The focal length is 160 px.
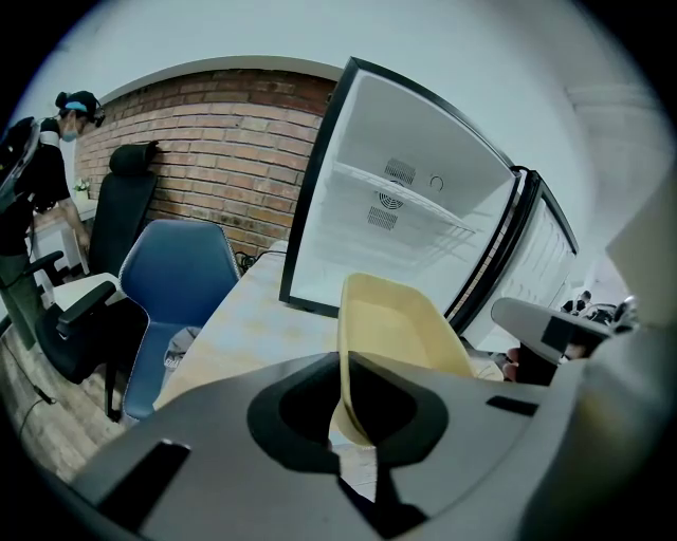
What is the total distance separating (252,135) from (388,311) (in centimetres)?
78.6

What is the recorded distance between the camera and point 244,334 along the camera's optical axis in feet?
0.828

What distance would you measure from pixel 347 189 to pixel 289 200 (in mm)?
313

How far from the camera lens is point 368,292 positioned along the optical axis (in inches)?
7.36

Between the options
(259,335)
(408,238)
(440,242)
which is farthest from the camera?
(408,238)

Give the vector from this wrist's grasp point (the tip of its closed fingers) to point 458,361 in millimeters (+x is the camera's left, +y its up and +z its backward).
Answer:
(-111, -37, -17)

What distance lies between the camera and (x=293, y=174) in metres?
0.574

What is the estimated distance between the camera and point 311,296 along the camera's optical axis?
0.338 metres

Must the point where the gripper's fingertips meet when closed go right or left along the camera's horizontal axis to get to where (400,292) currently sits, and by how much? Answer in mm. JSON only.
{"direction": "right", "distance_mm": 65}

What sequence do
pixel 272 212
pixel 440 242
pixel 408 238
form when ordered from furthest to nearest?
pixel 272 212 > pixel 408 238 > pixel 440 242

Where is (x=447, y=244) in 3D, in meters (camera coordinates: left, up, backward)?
(-0.309, 0.079, -0.404)

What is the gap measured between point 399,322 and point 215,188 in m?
0.846

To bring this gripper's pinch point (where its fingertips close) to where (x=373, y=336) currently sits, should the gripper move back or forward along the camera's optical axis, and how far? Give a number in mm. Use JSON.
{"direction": "forward", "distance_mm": 48}

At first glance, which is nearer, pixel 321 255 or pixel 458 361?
pixel 458 361

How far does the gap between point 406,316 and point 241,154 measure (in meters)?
0.798

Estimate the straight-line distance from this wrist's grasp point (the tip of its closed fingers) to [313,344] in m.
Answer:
0.201

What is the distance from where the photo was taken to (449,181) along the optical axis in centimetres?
40.5

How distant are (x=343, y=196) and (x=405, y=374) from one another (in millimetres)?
451

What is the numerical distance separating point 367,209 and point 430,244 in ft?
0.769

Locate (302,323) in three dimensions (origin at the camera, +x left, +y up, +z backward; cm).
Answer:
(7.9, -10.8, -32.0)

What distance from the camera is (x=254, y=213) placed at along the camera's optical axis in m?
0.630

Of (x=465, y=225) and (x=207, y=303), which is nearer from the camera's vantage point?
(x=465, y=225)

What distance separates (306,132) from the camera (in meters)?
0.501

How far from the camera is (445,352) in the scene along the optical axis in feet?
0.458

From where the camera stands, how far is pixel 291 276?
0.984 ft

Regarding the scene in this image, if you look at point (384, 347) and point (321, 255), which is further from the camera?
point (321, 255)

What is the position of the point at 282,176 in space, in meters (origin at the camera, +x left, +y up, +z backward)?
(0.231, 0.388, -0.574)
